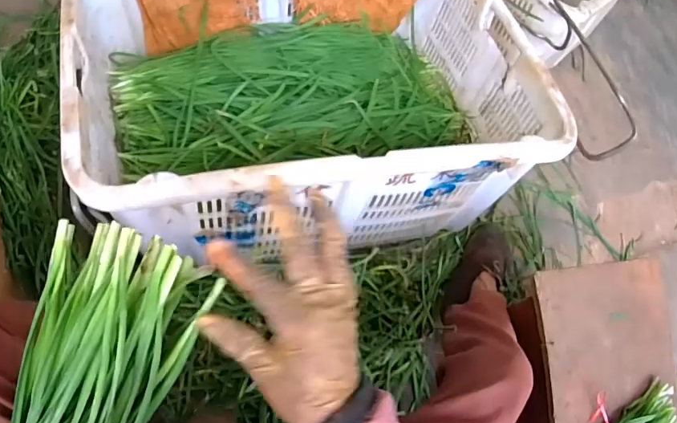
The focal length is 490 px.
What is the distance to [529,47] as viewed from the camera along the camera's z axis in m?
0.699

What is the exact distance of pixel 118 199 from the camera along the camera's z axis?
1.563 feet

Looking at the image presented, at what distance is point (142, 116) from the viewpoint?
769 mm

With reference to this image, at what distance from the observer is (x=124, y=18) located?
74.9 cm

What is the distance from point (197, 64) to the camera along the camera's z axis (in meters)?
0.803

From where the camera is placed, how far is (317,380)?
279 mm

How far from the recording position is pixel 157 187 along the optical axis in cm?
48.3

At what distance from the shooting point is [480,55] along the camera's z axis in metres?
0.819

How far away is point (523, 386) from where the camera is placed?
1.568ft

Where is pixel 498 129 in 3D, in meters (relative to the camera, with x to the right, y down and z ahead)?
(0.285, -0.145, 0.815)

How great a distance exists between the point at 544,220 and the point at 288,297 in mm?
905

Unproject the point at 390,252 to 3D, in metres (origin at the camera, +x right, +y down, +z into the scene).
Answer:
(0.097, 0.071, 0.908)

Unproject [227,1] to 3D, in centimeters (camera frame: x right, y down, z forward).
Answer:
(-16.7, -37.4, 80.4)
